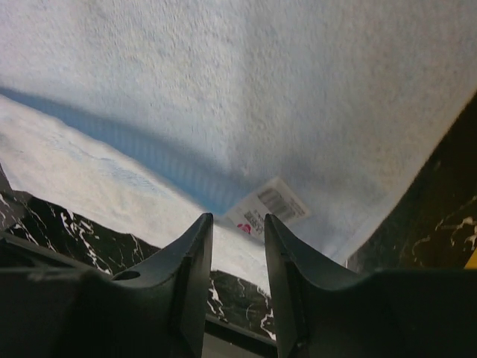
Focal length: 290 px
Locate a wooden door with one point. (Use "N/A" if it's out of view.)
N/A
